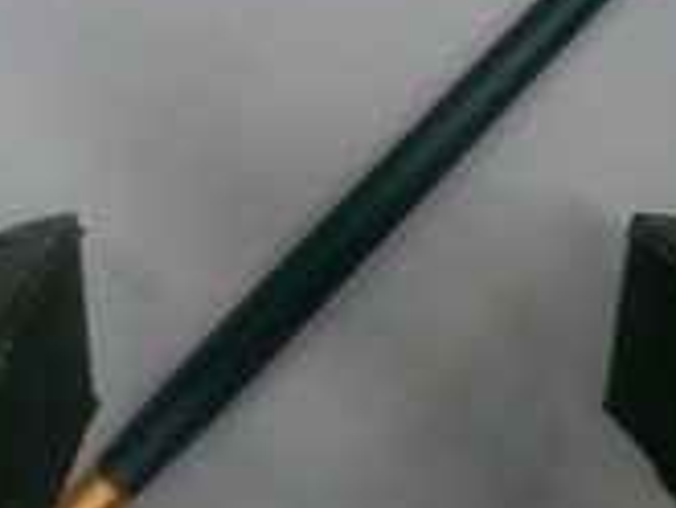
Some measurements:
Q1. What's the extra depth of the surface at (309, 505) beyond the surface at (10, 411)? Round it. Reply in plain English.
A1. Around 2 inches, I think.

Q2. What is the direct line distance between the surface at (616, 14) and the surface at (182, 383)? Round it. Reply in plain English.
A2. They're about 3 inches apart.

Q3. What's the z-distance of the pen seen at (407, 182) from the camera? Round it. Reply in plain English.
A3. 4 inches from the camera.

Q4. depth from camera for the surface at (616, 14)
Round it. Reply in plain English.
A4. Estimated at 4 inches.

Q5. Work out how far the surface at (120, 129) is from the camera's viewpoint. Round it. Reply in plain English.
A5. The camera is 5 inches from the surface at (120, 129).

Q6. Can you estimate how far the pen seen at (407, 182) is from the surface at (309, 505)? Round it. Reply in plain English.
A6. I get 2 inches.

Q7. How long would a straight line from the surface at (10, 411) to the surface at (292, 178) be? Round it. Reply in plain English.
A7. Somewhere around 2 inches.

